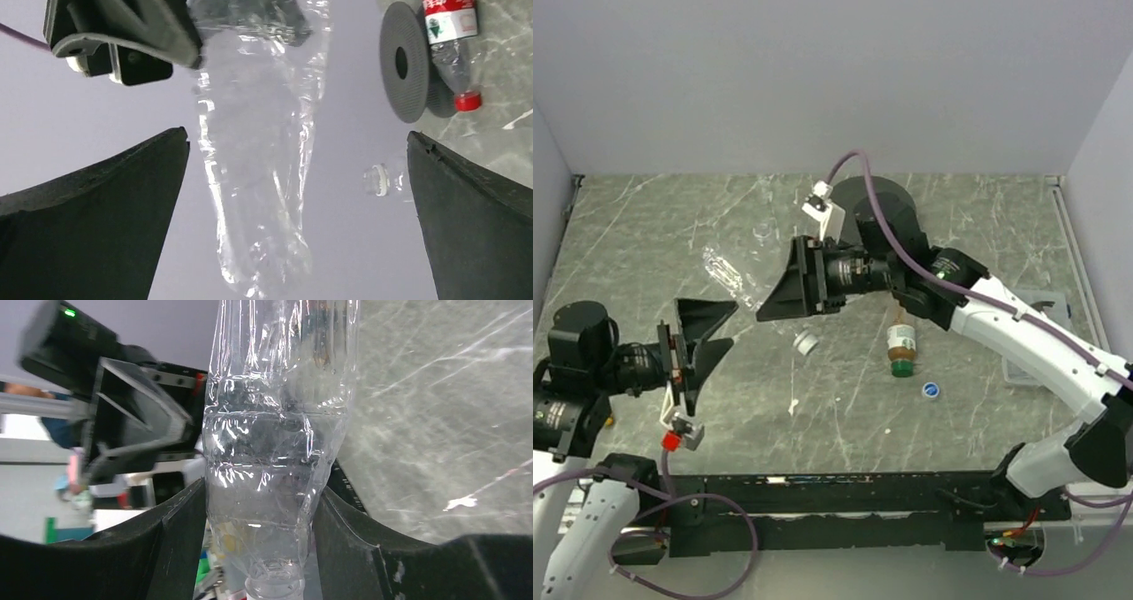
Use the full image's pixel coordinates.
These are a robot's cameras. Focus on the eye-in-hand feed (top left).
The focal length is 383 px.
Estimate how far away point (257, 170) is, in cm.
16.5
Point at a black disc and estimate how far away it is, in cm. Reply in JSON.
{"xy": [402, 62], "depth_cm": 65.4}
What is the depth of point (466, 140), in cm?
58.1
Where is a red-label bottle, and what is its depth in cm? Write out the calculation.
Pixel: (449, 13)
Endpoints: (424, 10), (475, 3)
Apparent span = √((475 − 424)² + (10 − 3)²) = 51 px
Physical span ≈ 6.5 cm
Depth = focal length × physical span / apparent span = 383 × 6.5 / 51 = 48.8 cm
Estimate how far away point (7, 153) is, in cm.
67.6
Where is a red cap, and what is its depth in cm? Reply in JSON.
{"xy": [467, 100], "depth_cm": 52.6}
